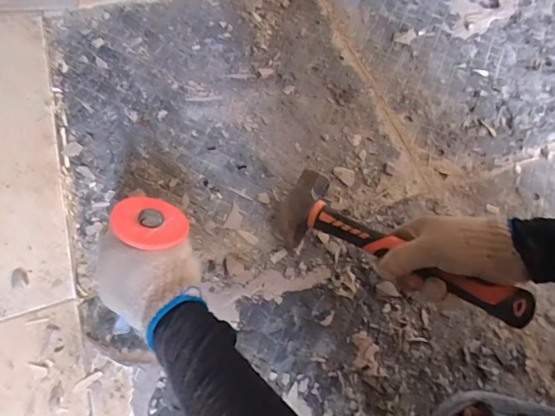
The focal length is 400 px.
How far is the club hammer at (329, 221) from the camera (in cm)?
46.9
